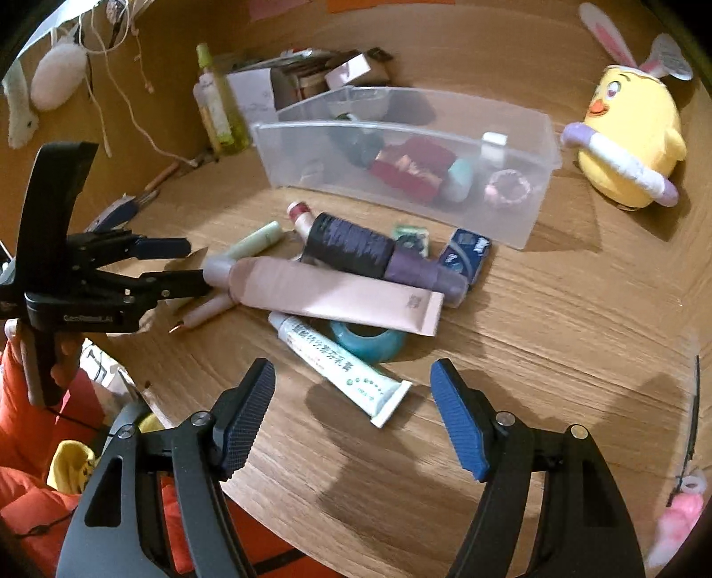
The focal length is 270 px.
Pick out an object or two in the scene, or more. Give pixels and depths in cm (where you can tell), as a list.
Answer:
- yellow bunny-eared plush [632, 134]
- green spray bottle [218, 102]: 32.1 cm
- pink tube [338, 289]: 13.5 cm
- pale green stick [258, 240]: 19.9 cm
- red packet [414, 169]: 17.5 cm
- white toothpaste tube [338, 360]: 12.6 cm

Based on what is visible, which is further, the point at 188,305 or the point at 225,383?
the point at 188,305

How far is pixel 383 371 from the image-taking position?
134mm

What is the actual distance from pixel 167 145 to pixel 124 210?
169 mm

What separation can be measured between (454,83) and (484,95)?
49 mm

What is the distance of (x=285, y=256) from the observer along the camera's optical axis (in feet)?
0.66

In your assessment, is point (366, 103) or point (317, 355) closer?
point (317, 355)

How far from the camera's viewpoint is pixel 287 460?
11.0cm

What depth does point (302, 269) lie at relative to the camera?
14.8 cm

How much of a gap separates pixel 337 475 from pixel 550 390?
11.4 centimetres

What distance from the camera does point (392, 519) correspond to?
0.09 metres

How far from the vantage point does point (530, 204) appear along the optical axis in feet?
0.46

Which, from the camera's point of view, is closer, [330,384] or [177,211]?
[330,384]

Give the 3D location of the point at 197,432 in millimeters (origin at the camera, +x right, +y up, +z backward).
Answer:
(-45, -40, -64)

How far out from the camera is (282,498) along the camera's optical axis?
0.322 feet

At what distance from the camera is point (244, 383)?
92mm

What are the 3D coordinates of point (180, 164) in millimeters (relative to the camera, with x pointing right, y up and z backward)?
(-337, 261, -426)

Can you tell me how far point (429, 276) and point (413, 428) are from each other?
3.04 inches
